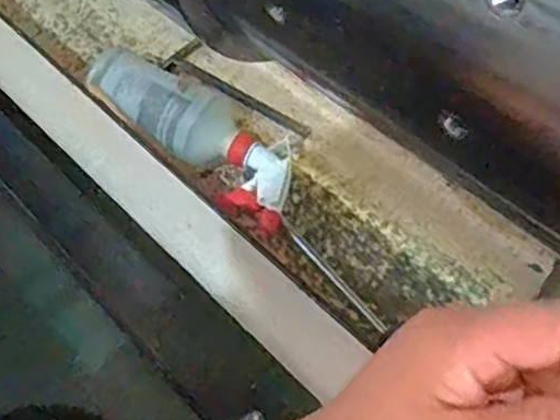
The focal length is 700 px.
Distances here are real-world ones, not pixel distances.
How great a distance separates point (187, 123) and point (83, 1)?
0.30m

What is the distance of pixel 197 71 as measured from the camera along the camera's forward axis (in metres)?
0.74

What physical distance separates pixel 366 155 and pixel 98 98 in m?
0.26

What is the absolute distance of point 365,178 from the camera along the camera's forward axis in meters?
0.67

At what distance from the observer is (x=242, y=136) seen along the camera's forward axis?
0.61 m

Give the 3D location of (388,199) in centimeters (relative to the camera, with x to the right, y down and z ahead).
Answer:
(9.8, -1.1, 65.8)

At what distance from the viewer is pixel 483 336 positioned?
0.24 m

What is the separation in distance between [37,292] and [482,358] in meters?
0.86

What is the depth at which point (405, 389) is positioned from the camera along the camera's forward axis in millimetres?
241

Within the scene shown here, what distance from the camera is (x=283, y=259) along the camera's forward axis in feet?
1.95

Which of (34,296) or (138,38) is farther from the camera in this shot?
(34,296)

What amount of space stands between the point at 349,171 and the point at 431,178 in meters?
0.08

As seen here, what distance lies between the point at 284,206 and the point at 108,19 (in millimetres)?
332

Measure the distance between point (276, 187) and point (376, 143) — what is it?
15.1 cm

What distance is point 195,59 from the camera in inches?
29.78

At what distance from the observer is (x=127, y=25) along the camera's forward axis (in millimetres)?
767

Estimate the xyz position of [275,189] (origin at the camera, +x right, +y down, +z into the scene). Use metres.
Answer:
(-0.005, -0.018, 0.598)

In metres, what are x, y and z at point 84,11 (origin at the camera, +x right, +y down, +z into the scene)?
(-0.229, -0.234, 0.788)

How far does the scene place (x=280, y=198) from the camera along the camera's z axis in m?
0.60
